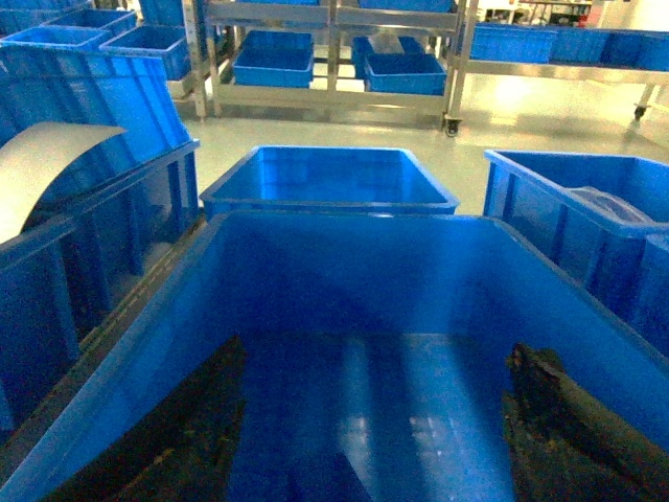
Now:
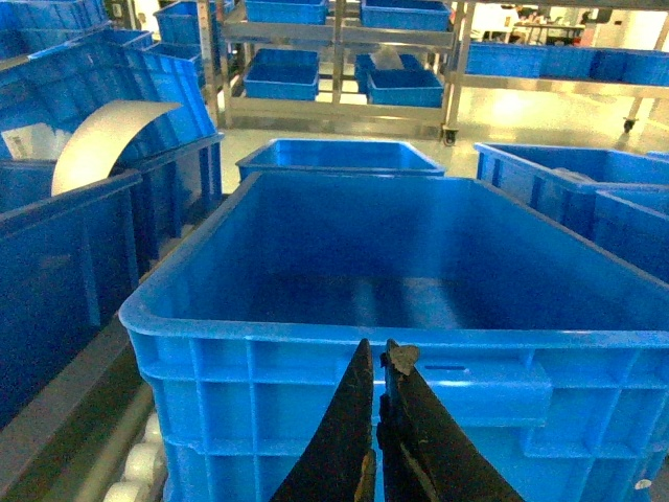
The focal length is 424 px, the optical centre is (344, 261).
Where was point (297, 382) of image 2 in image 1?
out of view
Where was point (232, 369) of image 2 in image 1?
out of view
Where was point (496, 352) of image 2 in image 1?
out of view
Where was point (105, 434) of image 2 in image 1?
out of view
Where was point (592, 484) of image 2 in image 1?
out of view
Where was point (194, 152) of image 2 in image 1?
[159, 169]
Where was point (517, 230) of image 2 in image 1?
[557, 312]
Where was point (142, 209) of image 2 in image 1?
[83, 257]
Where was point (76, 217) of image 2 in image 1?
out of view
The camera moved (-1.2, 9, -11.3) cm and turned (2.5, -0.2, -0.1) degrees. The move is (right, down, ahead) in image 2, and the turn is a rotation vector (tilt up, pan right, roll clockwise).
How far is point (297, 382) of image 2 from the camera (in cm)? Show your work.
In image 1: out of view, so can't triangulate
Depth ≈ 19.9 cm
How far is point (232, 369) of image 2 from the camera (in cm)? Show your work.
In image 1: out of view, so can't triangulate
Depth ≈ 20.2 cm
